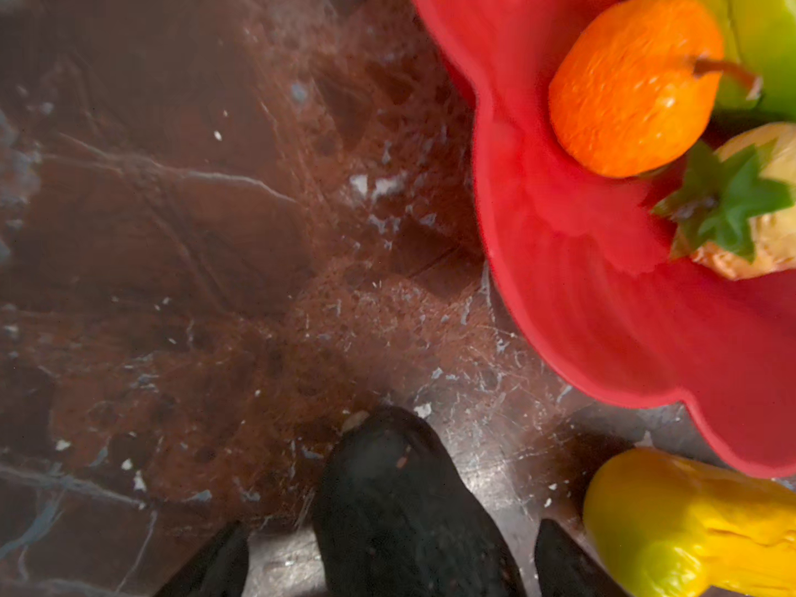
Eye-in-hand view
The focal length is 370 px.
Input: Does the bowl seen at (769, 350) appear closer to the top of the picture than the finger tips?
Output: yes
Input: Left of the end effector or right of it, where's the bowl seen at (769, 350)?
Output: right
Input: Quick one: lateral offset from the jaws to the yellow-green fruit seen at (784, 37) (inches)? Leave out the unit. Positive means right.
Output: 5.3
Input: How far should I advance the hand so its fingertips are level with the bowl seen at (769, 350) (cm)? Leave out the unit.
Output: 5.5
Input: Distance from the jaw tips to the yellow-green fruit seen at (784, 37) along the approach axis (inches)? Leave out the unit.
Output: 3.5
